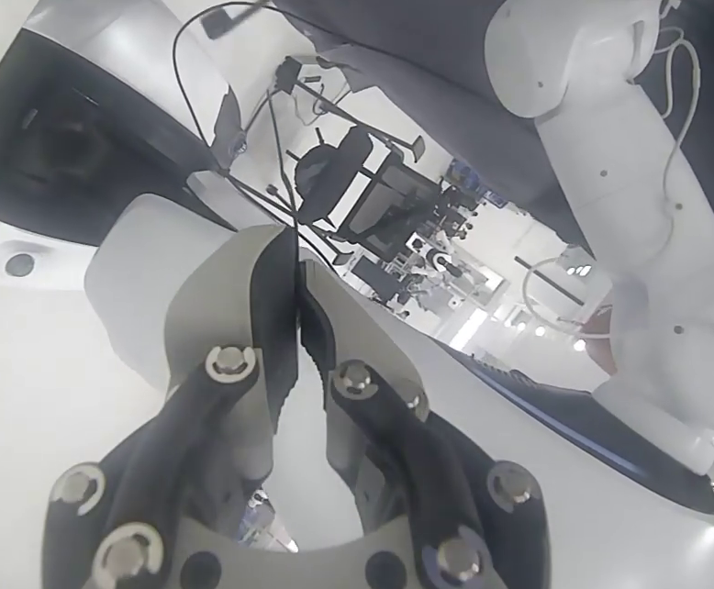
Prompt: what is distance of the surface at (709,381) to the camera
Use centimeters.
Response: approximately 35.4 centimeters

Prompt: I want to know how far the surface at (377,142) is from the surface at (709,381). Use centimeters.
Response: approximately 190.4 centimeters

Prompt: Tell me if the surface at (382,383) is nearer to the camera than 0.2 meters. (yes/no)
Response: yes

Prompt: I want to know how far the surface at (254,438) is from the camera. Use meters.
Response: approximately 0.089 meters

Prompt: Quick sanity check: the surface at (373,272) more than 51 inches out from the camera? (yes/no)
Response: yes

